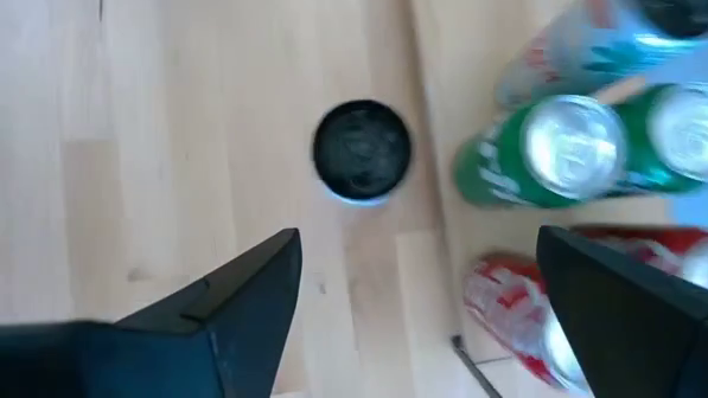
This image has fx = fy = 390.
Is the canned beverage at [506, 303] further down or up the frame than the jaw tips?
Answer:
Down.
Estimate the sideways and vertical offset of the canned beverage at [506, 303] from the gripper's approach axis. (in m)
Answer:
0.064 metres to the right, 0.087 metres down.
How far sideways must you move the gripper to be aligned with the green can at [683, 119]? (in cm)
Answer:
15.4 centimetres to the right.
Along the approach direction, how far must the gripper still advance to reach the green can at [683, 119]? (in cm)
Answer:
Roughly 10.9 centimetres.
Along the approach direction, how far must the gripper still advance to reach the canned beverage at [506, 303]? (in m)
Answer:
Roughly 0.088 metres.
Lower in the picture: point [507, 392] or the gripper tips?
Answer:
Point [507, 392].
